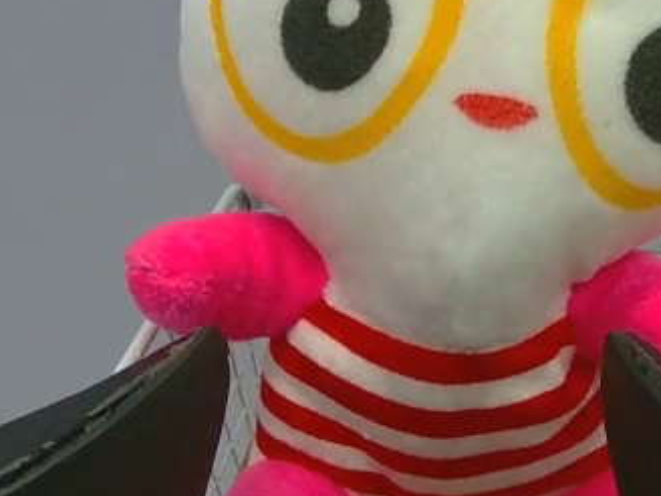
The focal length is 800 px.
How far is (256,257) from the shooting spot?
0.150 m

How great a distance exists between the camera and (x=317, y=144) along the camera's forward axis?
0.138 m

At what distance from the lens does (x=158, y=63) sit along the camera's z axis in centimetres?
36.9

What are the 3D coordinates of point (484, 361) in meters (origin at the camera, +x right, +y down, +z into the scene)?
(0.029, 0.021, 0.145)

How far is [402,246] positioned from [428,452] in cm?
4.4

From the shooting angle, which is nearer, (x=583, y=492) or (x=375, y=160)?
(x=375, y=160)

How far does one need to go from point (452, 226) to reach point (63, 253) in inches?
12.95

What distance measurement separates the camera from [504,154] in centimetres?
12.8

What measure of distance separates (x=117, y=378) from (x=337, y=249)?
1.84 inches

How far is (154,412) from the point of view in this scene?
11.8 cm

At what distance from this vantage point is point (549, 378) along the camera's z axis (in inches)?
5.86

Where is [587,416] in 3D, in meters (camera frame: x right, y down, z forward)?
(0.052, 0.034, 0.156)

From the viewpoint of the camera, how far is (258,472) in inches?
6.80

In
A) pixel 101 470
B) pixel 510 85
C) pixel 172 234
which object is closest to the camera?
pixel 101 470

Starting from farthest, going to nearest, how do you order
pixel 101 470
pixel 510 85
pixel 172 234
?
pixel 172 234 → pixel 510 85 → pixel 101 470

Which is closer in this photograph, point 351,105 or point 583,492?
point 351,105

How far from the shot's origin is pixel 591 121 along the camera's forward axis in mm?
126

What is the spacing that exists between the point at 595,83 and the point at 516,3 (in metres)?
0.018

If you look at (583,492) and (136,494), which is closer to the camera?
(136,494)

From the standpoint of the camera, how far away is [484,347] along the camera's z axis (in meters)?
0.144

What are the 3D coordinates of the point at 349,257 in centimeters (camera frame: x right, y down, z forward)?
(0.4, 0.2, 14.7)

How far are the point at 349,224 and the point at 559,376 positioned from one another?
0.166ft

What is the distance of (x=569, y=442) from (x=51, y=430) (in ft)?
0.332
